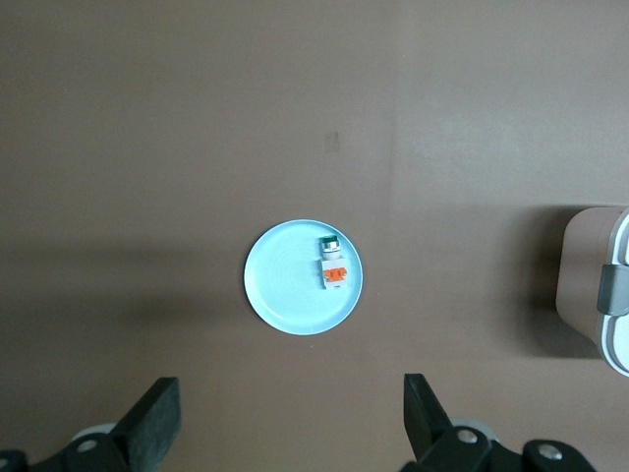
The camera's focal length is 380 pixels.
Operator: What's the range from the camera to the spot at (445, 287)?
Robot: About 61.8 cm from the camera.
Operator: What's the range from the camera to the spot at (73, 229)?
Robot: About 59.3 cm from the camera.
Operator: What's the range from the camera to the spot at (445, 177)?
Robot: About 59.4 cm from the camera.
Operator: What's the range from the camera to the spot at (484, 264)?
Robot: About 61.3 cm from the camera.
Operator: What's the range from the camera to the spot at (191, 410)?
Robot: About 63.8 cm from the camera.
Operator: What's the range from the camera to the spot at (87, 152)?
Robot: About 57.8 cm from the camera.
